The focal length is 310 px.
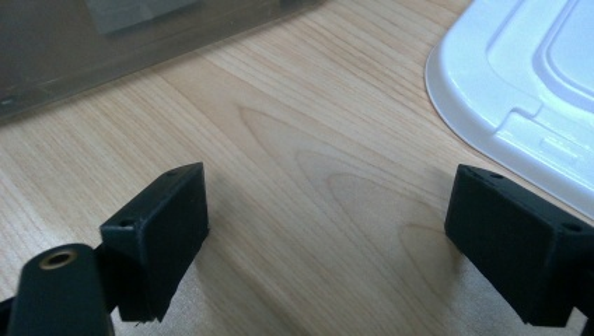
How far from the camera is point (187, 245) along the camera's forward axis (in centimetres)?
7.7

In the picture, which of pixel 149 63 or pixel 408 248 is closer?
pixel 408 248

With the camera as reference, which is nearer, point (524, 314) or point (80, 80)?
point (524, 314)

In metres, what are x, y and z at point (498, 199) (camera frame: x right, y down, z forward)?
(0.047, 0.007, 0.070)

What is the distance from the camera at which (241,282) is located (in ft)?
0.30

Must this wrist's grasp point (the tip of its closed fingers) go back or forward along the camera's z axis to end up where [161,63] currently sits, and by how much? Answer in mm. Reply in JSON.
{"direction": "forward", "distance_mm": 24}

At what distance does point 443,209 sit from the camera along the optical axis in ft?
0.34

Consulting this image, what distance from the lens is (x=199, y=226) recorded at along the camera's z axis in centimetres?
8.8

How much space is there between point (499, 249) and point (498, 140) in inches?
2.13

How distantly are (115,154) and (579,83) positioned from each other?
0.18 metres

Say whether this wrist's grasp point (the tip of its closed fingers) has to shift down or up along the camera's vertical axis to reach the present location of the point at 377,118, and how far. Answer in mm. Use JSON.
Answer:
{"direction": "up", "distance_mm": 26}

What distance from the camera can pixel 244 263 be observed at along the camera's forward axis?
0.10m

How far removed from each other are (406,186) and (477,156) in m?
0.03

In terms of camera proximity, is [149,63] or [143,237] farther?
[149,63]

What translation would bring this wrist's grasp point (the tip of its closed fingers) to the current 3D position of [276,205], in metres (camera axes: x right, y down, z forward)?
(-0.016, 0.006, -0.008)

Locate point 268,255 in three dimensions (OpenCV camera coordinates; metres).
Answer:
(-0.009, 0.028, 0.097)

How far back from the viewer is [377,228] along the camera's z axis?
3.95 inches

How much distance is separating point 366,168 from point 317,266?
0.04 meters

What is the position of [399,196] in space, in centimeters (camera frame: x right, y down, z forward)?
(3.6, 1.0, 10.6)

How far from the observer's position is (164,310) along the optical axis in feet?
0.22

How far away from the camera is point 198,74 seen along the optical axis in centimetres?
13.3

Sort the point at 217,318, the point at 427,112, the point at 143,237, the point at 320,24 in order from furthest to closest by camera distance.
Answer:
1. the point at 320,24
2. the point at 427,112
3. the point at 217,318
4. the point at 143,237

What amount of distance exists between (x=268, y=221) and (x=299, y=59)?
0.08 metres

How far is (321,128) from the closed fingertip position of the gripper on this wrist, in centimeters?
2.3

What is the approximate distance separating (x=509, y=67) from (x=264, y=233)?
0.12 m

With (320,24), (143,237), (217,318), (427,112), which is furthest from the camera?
(320,24)

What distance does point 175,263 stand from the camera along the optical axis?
0.07m
